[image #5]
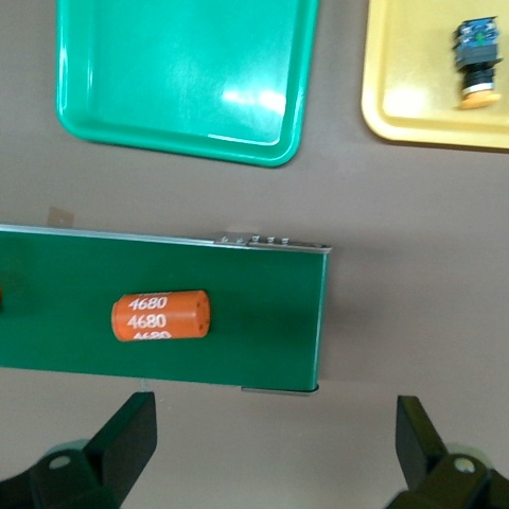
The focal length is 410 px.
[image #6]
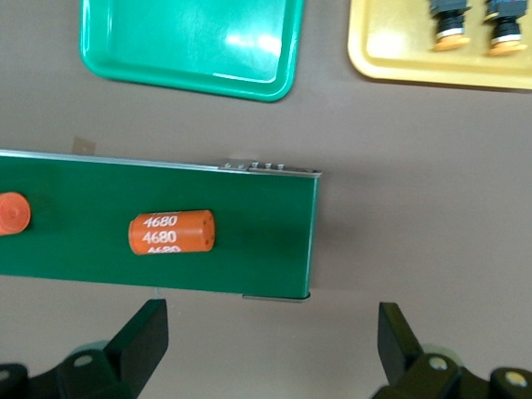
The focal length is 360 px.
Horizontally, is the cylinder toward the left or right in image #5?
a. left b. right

a

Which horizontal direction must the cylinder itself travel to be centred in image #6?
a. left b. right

b

